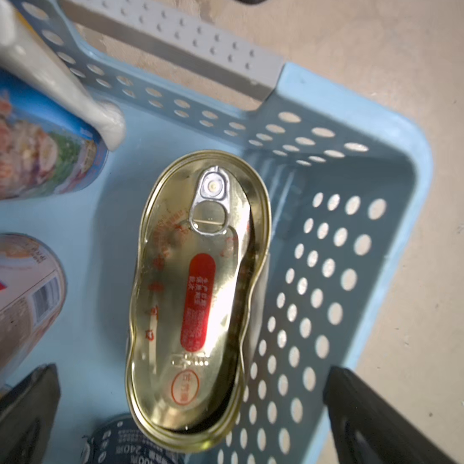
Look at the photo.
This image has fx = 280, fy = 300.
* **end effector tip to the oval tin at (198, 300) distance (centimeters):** 3.6
